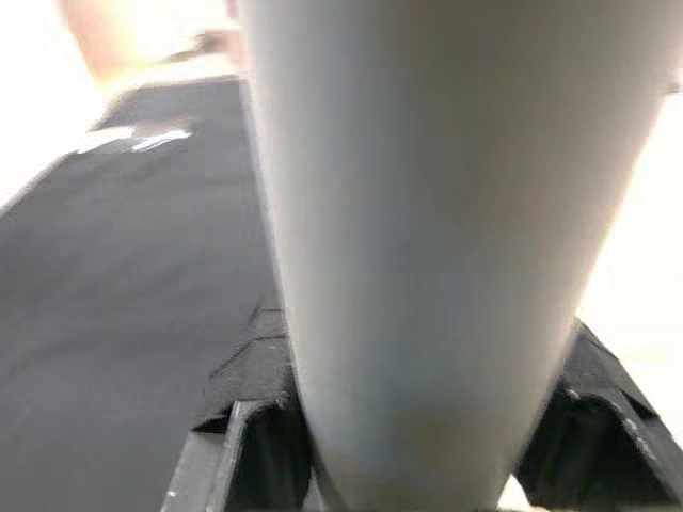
Q1. Between the surface at [520, 479] and the surface at [572, 142], which is further from where the shot was taken?
A1. surface at [520, 479]

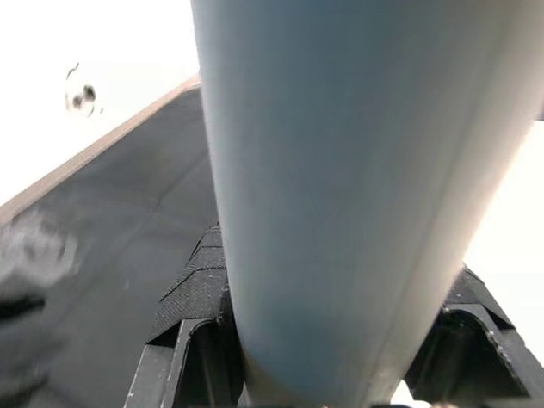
Q2. Between the surface at [154, 244] and the surface at [453, 88], which is further from where the shot was taken?
A2. surface at [154, 244]

